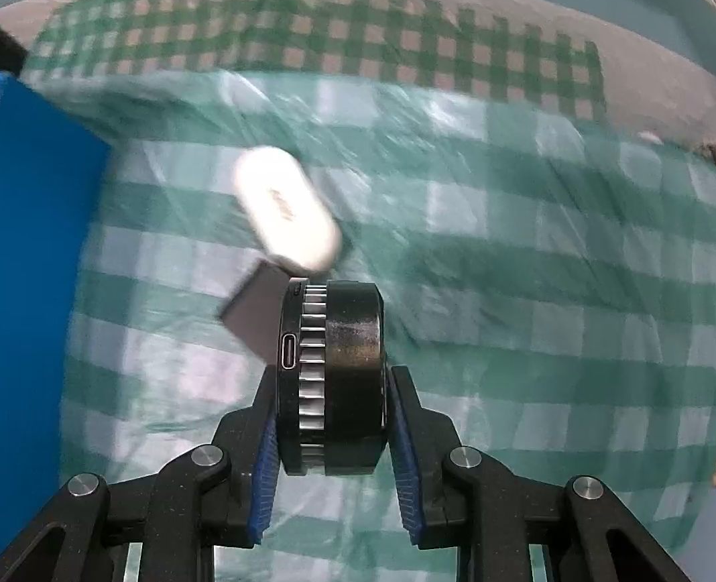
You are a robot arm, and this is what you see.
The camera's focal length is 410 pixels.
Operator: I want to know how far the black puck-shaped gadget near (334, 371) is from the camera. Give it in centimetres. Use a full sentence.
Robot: The black puck-shaped gadget near (334, 371) has a depth from the camera of 10.3 cm.
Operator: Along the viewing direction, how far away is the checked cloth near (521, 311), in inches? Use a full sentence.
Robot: Looking through the camera, the checked cloth near (521, 311) is about 8.9 in away.
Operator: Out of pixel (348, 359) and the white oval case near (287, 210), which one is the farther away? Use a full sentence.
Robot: From the camera's viewpoint, the farther of pixel (348, 359) and the white oval case near (287, 210) is the white oval case near (287, 210).
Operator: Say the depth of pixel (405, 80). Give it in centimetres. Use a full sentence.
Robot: The camera is separated from pixel (405, 80) by 59.0 cm.
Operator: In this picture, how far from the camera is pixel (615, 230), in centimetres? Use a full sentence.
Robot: From the viewpoint of this photo, pixel (615, 230) is 22.7 cm away.
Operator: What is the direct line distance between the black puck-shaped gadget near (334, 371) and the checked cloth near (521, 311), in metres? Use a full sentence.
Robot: Between the black puck-shaped gadget near (334, 371) and the checked cloth near (521, 311), the distance is 0.160 m.
